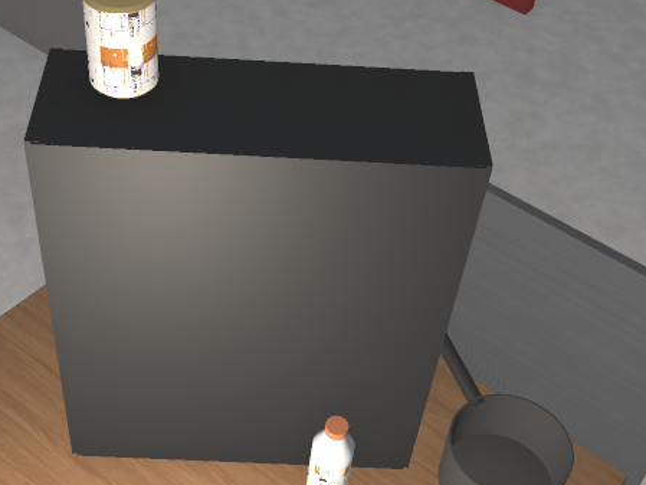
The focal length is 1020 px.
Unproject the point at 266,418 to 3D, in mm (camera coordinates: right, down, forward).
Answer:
(-75, 235, 1350)

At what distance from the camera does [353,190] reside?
1.066m

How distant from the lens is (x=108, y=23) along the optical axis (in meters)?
1.009

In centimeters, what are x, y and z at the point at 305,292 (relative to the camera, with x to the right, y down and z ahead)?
(-2.0, 5.8, 117.6)

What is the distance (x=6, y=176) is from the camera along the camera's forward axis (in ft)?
8.836

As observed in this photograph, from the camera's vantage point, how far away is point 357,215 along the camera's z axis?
109.1 centimetres

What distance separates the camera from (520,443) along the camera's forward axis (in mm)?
1489

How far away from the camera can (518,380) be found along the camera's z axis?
1.873m

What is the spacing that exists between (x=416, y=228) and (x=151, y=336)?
356mm

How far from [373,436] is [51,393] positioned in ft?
1.578

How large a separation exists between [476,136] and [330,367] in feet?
1.195

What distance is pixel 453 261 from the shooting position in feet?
3.753

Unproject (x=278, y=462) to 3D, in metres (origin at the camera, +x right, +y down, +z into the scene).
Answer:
(-0.063, 0.312, 1.426)

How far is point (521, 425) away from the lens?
1.467m

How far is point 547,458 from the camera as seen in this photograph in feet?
4.774
